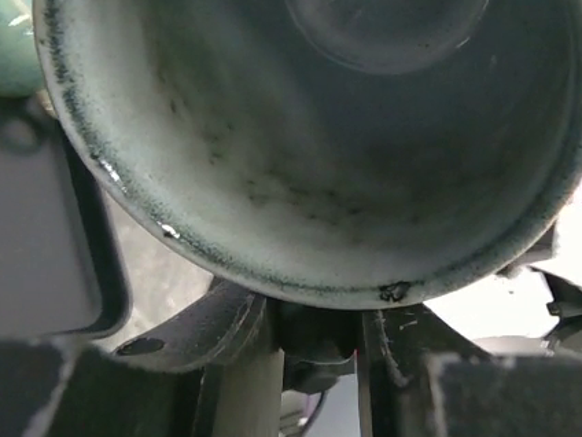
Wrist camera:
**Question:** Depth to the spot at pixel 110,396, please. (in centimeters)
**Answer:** 3.5

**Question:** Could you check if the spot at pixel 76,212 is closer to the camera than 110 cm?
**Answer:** Yes.

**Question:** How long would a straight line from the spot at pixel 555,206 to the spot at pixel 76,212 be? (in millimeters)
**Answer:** 499

